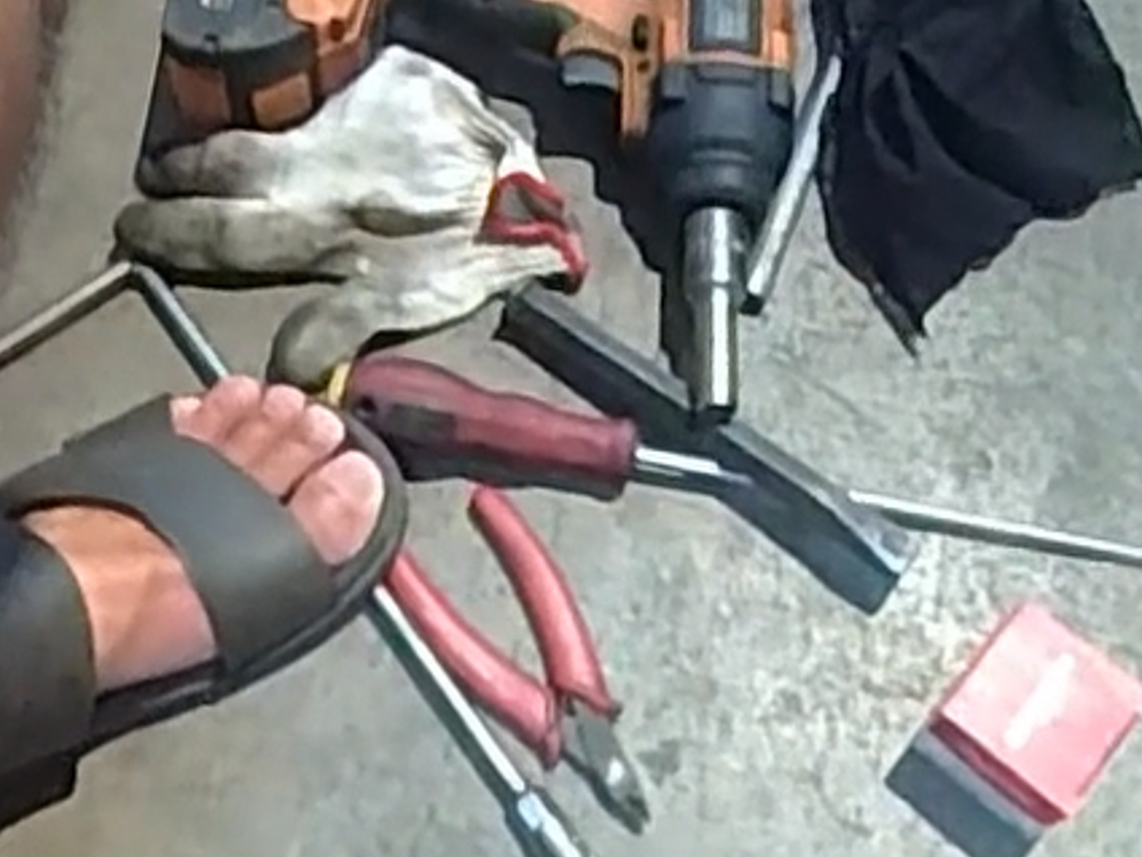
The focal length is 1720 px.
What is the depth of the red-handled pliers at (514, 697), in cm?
59.6
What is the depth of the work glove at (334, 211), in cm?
65.0
